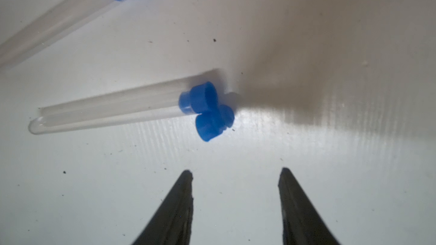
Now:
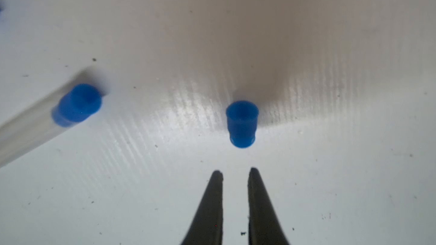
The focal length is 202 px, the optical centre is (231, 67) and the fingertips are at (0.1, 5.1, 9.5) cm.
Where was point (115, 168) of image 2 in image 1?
[197, 144]
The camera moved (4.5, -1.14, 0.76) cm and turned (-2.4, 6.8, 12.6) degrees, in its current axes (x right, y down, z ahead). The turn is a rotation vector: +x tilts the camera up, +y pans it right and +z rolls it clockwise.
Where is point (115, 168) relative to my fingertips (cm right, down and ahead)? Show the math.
In image 1: (197, 144)
Lens distortion: small
Corrected for the turn = (197, 144) rotated by (2.4, -6.8, -12.6) degrees = (190, 144)
Shift in x = 190 - 115 = 75 px
Pixels from centre = 190 - 231 = -41 px
Depth = (focal length · move right - pixels from centre · move ahead) / shift = (202 · 4.5 - (-41) · 0.76) / 75 = (909 - (-31.16)) / 75 = 940.16 / 75 = 12.5 cm
Right of the camera ≈ -7.2 cm
Down from the camera ≈ 5.9 cm
From the fingertips = (right, down, depth) - fingertips = (-7.2, 5.9, 12.5) - (0.1, 5.1, 9.5) = (-7.3, 0.8, 3.0) cm
Would closing now pinch that exact spot? no
